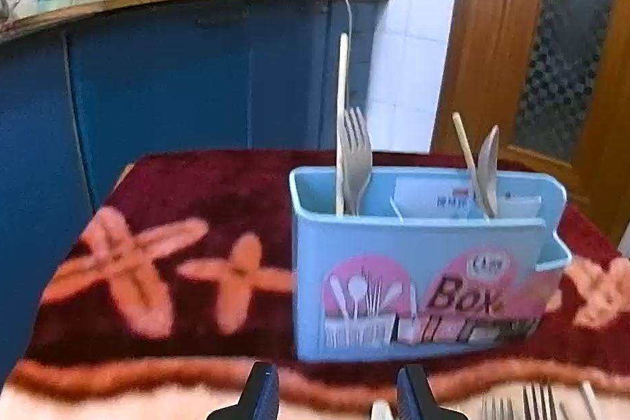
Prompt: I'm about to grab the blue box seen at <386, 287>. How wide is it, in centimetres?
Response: about 12.6 cm

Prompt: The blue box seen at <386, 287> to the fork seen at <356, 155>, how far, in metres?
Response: about 0.079 m

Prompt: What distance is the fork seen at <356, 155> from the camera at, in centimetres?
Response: about 24.2 cm

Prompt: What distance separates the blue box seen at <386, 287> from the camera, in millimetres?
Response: about 236 mm

